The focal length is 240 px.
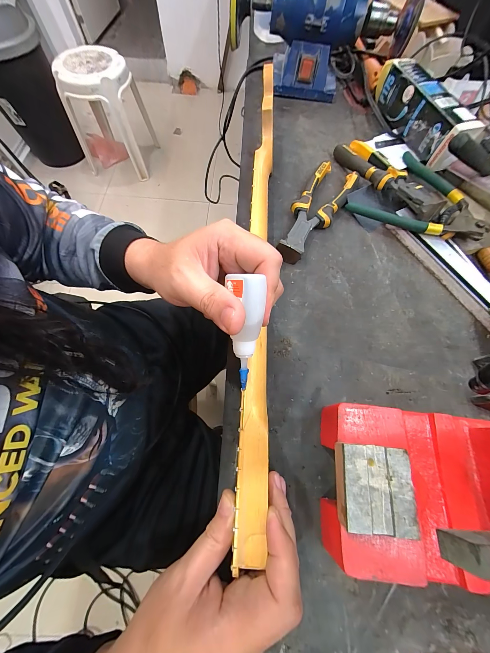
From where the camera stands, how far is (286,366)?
29.0 centimetres

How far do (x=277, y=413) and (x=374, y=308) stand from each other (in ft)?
0.629

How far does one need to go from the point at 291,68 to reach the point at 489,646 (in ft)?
2.719

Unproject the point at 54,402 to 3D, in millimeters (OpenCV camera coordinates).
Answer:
(-200, 80, 252)

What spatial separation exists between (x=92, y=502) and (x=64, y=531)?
3.2cm

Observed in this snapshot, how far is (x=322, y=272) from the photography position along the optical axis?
0.342 meters

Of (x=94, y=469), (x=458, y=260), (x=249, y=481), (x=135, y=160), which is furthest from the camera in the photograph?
(x=135, y=160)

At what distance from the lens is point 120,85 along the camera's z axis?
1138 mm

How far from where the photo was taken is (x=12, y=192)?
0.825 feet

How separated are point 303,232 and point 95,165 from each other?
1812 mm

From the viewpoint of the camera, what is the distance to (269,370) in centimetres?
28.7

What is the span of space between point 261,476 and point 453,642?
8.69 inches

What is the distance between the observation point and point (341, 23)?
0.413m

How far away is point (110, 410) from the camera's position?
29.7 cm

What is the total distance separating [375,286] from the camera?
13.31 inches

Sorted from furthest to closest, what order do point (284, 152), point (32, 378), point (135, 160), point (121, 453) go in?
1. point (135, 160)
2. point (284, 152)
3. point (121, 453)
4. point (32, 378)

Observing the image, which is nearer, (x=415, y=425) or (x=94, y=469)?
(x=415, y=425)

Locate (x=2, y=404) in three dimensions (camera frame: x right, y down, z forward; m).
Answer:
(-0.206, 0.066, 0.204)

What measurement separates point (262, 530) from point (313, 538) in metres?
0.088

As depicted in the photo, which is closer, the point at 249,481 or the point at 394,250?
the point at 249,481

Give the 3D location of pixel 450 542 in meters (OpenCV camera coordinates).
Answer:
(0.076, 0.080, 0.089)

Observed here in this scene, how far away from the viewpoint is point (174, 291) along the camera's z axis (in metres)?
0.188

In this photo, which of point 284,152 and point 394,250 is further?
point 284,152
